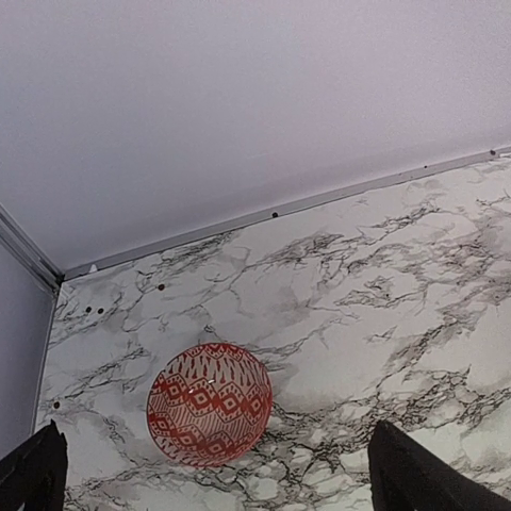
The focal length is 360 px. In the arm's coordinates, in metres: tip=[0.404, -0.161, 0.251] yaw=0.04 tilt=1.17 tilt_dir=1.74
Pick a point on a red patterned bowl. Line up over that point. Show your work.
Red patterned bowl: pixel (210, 401)
Going straight down, the gripper lands at: (300, 494)
Offset right in the image ~ -0.081 m
Offset up in the image ~ 0.100 m
Image right, in the arm's axes = (cos(yaw), sin(yaw)) = (cos(0.04), sin(0.04)) = (0.999, 0.040)
Image up, in the arm's axes = (-sin(yaw), cos(yaw)) = (-0.040, 0.999)
Move = offset right * image right + offset up * image up = -0.081 * (0.999, 0.040) + 0.100 * (-0.040, 0.999) = (-0.085, 0.097) m
Target = tip + move = (0.404, -0.161) + (-0.085, 0.097) = (0.319, -0.064) m
Length of the move = sqrt((-0.085)**2 + 0.097**2) = 0.129 m
Lined up before the move (within 0.02 m)? 0.129 >= 0.02, so no
